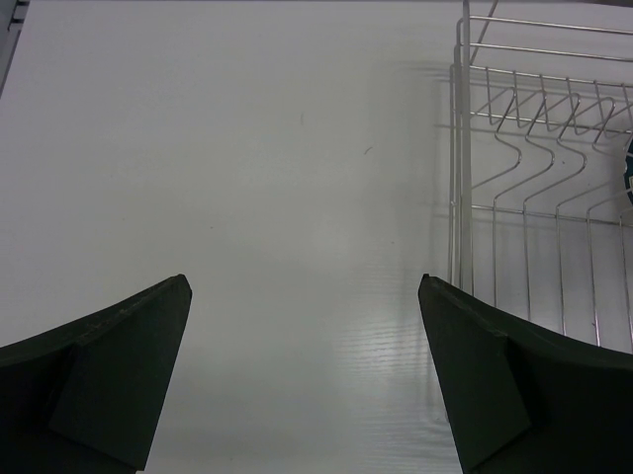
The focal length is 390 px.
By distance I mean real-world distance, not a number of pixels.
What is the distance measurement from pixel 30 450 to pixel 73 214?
0.374 m

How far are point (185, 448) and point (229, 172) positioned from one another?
257 millimetres

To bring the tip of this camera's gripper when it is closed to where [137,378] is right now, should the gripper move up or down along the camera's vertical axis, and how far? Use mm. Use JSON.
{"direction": "down", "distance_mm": 21}

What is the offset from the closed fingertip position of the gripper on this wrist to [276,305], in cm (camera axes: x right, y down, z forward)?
(-3.4, 4.4, 20.8)

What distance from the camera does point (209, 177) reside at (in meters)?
0.400

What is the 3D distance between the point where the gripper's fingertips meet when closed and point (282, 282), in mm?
218

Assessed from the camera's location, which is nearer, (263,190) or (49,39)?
(263,190)

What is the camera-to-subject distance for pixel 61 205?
15.23 inches

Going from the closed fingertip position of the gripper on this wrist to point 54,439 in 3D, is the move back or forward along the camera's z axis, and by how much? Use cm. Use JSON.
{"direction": "back", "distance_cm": 7.4}

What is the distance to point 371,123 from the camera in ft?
1.392

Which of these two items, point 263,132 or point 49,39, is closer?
point 263,132

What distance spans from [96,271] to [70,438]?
12.91 inches

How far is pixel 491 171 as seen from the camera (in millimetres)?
408

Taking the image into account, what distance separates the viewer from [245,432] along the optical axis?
0.322 m

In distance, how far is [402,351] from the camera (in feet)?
1.134

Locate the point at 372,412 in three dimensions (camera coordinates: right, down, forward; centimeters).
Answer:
(4.4, 14.9, 32.8)

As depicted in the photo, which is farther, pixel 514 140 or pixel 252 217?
pixel 514 140

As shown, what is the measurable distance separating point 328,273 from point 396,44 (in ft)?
0.966

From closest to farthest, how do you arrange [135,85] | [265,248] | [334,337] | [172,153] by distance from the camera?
[334,337] < [265,248] < [172,153] < [135,85]

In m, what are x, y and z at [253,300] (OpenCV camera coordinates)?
(-0.062, 0.059, 0.359)

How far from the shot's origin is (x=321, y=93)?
1.434 ft

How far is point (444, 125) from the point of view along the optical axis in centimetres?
42.5

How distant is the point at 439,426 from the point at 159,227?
0.315m

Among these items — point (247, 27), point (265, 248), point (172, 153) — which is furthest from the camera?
point (247, 27)

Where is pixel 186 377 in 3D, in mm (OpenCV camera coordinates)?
(-116, 122, 335)

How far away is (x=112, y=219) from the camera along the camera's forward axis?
383mm

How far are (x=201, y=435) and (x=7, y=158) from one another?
350 mm
